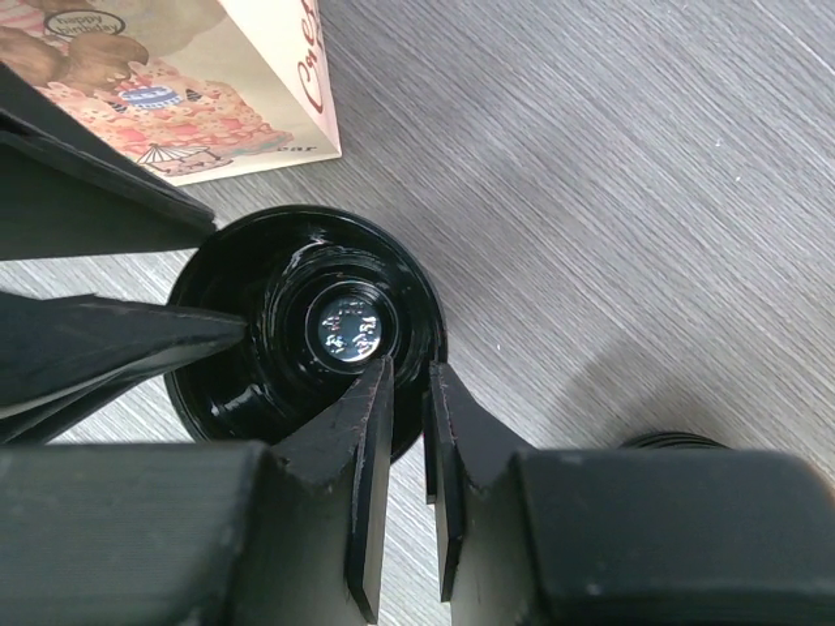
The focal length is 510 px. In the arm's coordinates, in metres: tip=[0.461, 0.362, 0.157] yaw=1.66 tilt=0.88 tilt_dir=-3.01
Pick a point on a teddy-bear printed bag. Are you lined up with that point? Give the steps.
Teddy-bear printed bag: pixel (206, 90)
Going straight down, the gripper lands at: (426, 345)
Offset right in the picture ~ -0.077 m
Offset up in the picture ~ 0.097 m
Picture right, in the arm's axes = (cos(yaw), sin(yaw)) = (cos(1.66), sin(1.66)) = (-0.089, 0.996)
Picture up, in the arm's axes = (-sin(yaw), cos(yaw)) = (-0.996, -0.089)
Move = offset right * picture right + offset up * picture up = -0.077 * (-0.089, 0.996) + 0.097 * (-0.996, -0.089) = (-0.090, -0.085) m
New position = tip + move = (0.461, 0.362) + (-0.090, -0.085) = (0.371, 0.277) m
Distance to move = sqrt((-0.090)**2 + (-0.085)**2) = 0.124 m
Lined up (within 0.02 m)? 0.124 >= 0.02, so no
